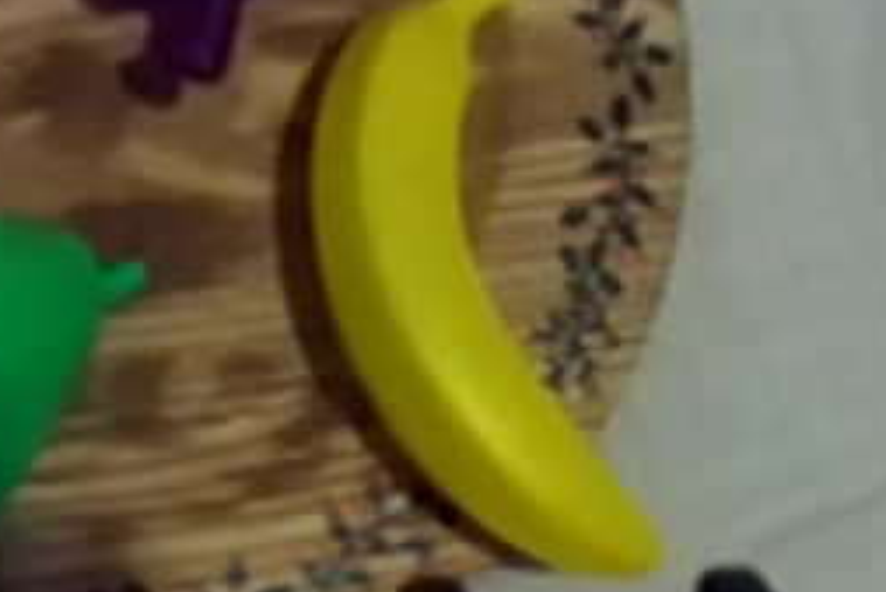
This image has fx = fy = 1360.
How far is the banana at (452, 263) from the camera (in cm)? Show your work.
Real span ≈ 13.8 cm
Opposite edges: (388, 11), (527, 557)
Span in the image = sqrt((527 - 388)^2 + (557 - 11)^2) = 563 px
Depth = focal length * real span / span in the image = 1360 * 13.8 / 563 = 33.3 cm
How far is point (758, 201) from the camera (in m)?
0.398
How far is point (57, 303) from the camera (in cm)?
27.4
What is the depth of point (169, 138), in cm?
32.1
